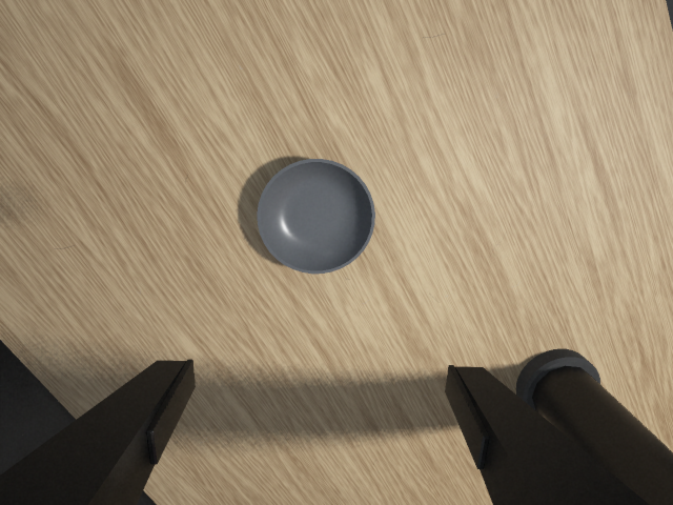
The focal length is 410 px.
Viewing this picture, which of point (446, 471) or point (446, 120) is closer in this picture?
point (446, 120)

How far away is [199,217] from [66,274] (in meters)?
0.145

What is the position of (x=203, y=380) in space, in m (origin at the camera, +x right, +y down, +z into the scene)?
(-0.146, 0.140, 0.454)

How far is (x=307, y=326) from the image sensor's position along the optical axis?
441 mm

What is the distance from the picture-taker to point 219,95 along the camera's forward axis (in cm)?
36.4

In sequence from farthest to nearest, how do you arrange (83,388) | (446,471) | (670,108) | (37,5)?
(446,471) > (83,388) > (670,108) > (37,5)

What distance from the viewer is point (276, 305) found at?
1.415 ft

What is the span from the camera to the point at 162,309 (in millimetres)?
425

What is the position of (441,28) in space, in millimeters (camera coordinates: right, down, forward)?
(91, -194, 359)

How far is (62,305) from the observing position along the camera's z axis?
1.365 feet

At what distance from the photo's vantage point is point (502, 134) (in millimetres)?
390

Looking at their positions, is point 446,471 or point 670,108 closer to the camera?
point 670,108

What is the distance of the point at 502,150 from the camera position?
39.6 centimetres

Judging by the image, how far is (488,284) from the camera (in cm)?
43.9

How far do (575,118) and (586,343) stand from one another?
25.1 centimetres

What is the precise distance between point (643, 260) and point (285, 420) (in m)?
0.431

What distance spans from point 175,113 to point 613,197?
432 millimetres

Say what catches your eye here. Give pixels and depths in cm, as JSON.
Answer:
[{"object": "bowl", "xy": [315, 216], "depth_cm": 40.0}]
